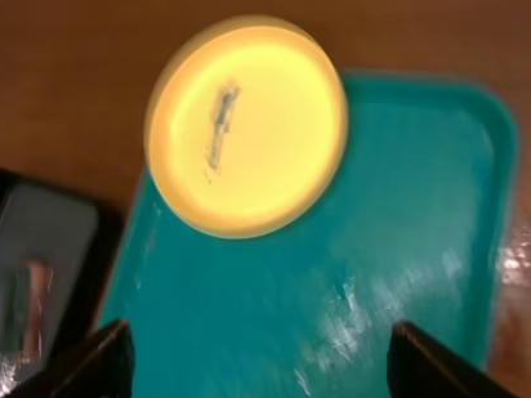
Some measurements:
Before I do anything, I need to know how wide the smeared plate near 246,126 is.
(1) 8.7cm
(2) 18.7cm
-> 2
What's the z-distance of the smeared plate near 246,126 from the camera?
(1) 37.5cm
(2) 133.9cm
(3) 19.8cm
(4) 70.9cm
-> 1
